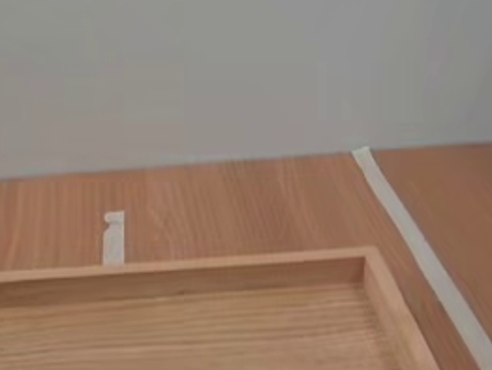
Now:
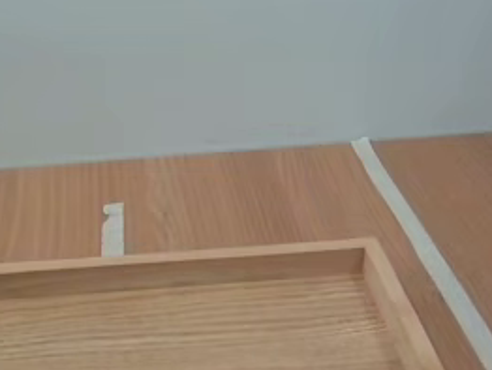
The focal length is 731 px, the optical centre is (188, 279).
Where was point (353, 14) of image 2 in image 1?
[354, 23]
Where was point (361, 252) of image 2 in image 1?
[361, 261]
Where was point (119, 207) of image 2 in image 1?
[120, 216]
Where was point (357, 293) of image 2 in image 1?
[358, 302]
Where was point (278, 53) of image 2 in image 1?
[279, 62]
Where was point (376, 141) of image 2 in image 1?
[377, 151]
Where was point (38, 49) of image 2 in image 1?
[39, 58]
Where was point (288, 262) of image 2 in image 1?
[288, 271]
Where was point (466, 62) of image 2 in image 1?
[466, 72]
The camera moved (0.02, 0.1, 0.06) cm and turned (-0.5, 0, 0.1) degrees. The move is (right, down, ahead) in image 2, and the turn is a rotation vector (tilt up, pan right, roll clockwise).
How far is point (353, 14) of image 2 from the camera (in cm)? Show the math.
In image 1: (354, 23)
Lens distortion: small
Without the rotation = (354, 23) rotated by (0.5, 0, -0.1) degrees = (354, 16)
Disparity in y = 16 - 14 = 2 px, too small to triangulate
Depth by eye ≈ 43.4 cm
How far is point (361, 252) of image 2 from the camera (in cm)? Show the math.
In image 1: (361, 261)
Lens distortion: small
Without the rotation = (361, 261) rotated by (0.5, 0, -0.1) degrees = (361, 254)
Disparity in y = 254 - 252 = 2 px, too small to triangulate
Depth by eye ≈ 34.3 cm
